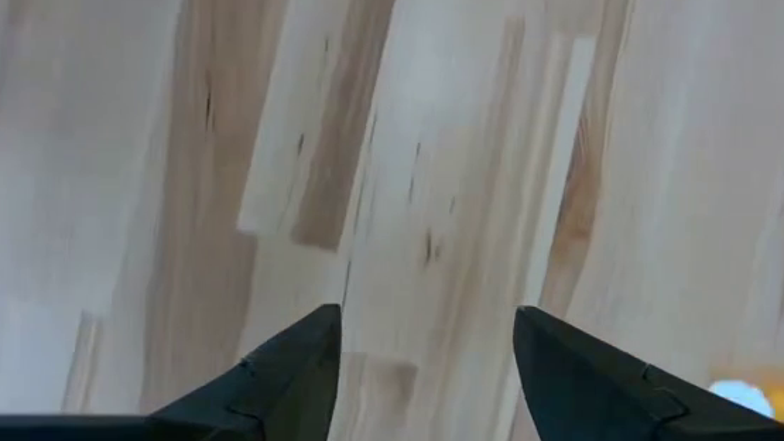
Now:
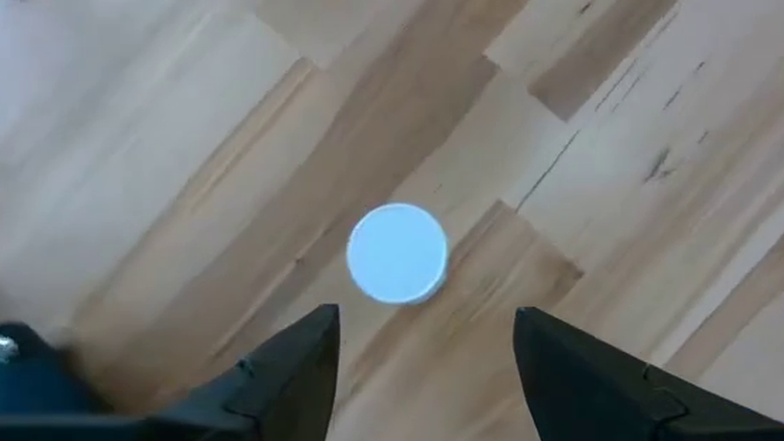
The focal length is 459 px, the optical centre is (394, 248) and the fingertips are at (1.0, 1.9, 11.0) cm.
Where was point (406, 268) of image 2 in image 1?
out of view
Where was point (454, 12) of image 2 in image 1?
[192, 206]
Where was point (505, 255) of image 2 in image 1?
[348, 386]
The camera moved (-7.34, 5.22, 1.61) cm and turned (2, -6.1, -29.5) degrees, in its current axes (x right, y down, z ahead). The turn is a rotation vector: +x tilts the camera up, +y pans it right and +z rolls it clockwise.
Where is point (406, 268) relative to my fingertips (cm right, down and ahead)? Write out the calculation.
In image 1: out of view, so can't triangulate
Depth by eye ≈ 12.1 cm
Right of the camera = (x - centre x) * depth / focal length = (406 - 394) * 12.1 / 459 = 0.3 cm
Down from the camera = (y - centre y) * depth / focal length = (268 - 248) * 12.1 / 459 = 0.5 cm
From the fingertips = (right, down, depth) - fingertips = (0.3, 0.5, 12.1) - (1.0, 1.9, 11.0) = (-0.7, -1.4, 1.1) cm
Would the fingertips close on that exact spot? no
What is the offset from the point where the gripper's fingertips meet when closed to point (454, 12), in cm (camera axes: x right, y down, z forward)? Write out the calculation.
In image 1: (192, 206)
Lens distortion: small
With the camera's turn undone = (192, 206) rotated by (-2, 6.1, 29.5) degrees = (287, 145)
Disparity in x = 287 - 454 = -167 px
Pixels from centre = 287 - 394 = -107 px
Depth = (focal length * move right - pixels from centre * move ahead) / disparity = (459 * (-7.34) - (-107) * 1.61) / (-167) = (-3369.06 - (-172.27)) / (-167) = -3196.79 / (-167) = 19.1 cm
Right of the camera = (x - centre x) * depth / focal length = (454 - 394) * 19.1 / 459 = 2.5 cm
Down from the camera = (y - centre y) * depth / focal length = (12 - 248) * 19.1 / 459 = -9.8 cm
From the fingertips = (right, down, depth) - fingertips = (2.5, -9.8, 19.1) - (1.0, 1.9, 11.0) = (1.5, -11.7, 8.1) cm
Would the fingertips close on that exact spot? no
